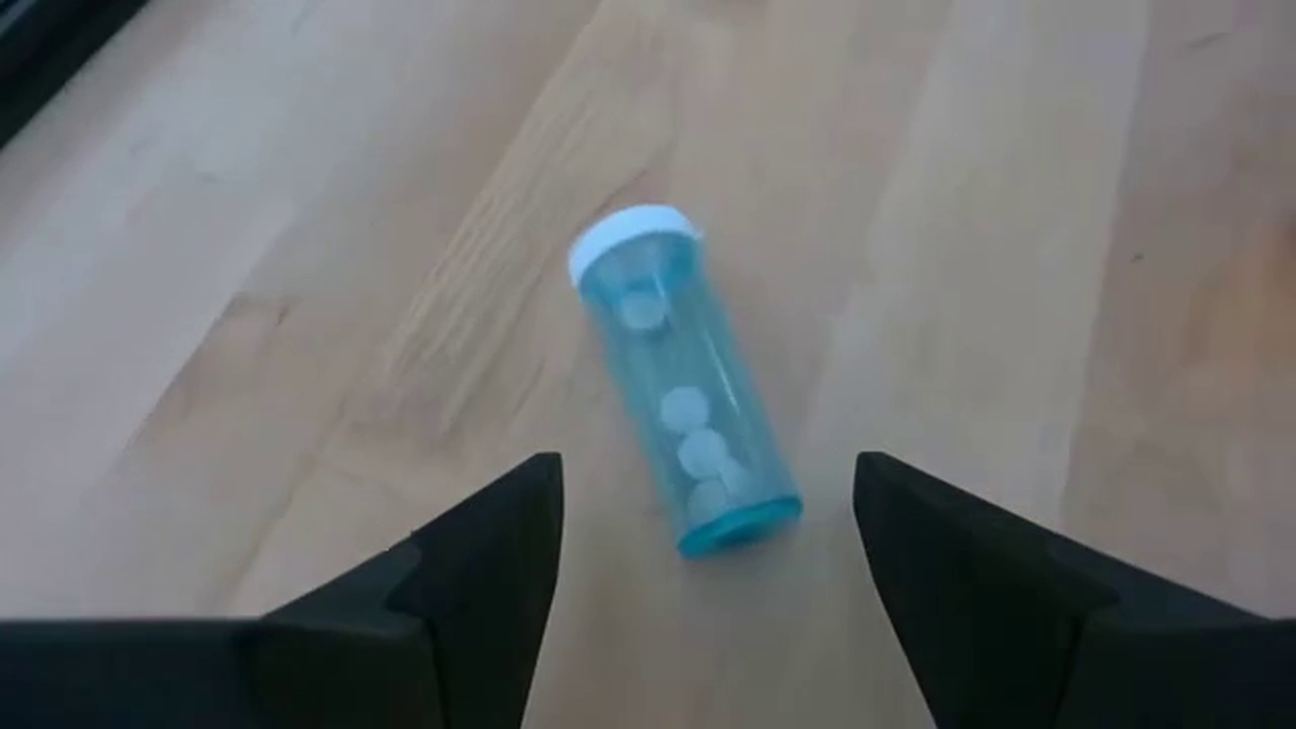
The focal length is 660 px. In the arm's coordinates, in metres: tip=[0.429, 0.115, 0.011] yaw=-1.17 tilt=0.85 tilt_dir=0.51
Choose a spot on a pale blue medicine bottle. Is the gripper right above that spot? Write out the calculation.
Pale blue medicine bottle: at (685, 428)
Where the gripper would land: (714, 485)
Gap right in the picture ≈ -0.004 m
Gap up in the picture ≈ 0.010 m
Picture right, in the arm's axes = (cos(yaw), sin(yaw)) = (cos(-1.17), sin(-1.17)) = (0.390, -0.921)
Picture up, in the arm's axes = (-sin(yaw), cos(yaw)) = (0.921, 0.390)
Move = gap right * picture right + gap up * picture up = -0.004 * (0.390, -0.921) + 0.010 * (0.921, 0.390) = (0.008, 0.008) m
Target = tip + move = (0.429, 0.115) + (0.008, 0.008) = (0.437, 0.123) m
Distance to move = sqrt(0.008^2 + 0.008^2) = 0.011 m
Lined up (within 0.02 m)? 0.011 < 0.02, so yes
